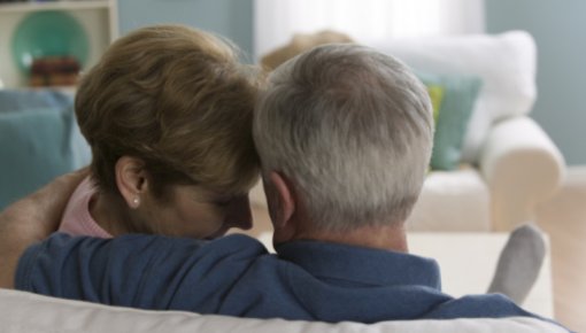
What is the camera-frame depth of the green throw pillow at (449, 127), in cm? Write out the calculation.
Edges: (447, 75), (447, 170)
Real size parallel to the image plane ~ 38.8 cm
Apparent size = 170 - 75 = 95 px
Focal length ~ 1040 px
Distance from the camera = focal length * real size / apparent size = 1040 * 38.8 / 95 = 424.8 cm
